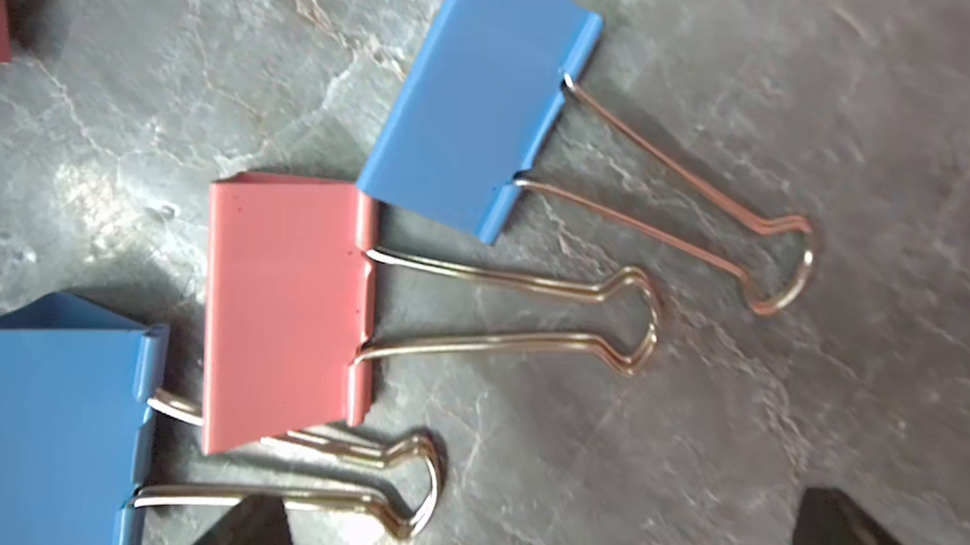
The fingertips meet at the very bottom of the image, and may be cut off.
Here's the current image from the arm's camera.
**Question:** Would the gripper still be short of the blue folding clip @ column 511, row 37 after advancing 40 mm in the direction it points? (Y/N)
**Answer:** Y

